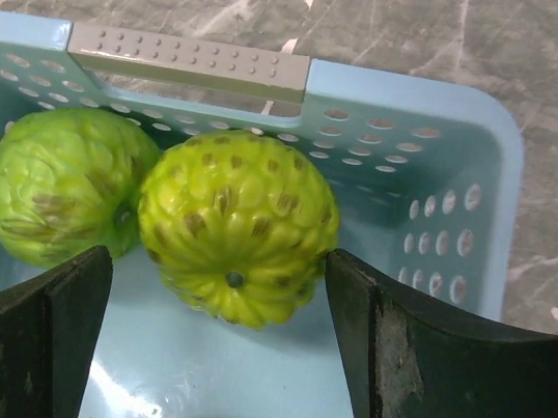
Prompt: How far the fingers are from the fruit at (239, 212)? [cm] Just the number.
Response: 2.5

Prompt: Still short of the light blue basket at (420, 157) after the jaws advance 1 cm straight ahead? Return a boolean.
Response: True

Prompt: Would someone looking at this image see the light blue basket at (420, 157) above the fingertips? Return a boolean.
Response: True

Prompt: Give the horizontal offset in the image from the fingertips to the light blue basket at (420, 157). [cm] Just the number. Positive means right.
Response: 7.2

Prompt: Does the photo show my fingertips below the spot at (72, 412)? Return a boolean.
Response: False

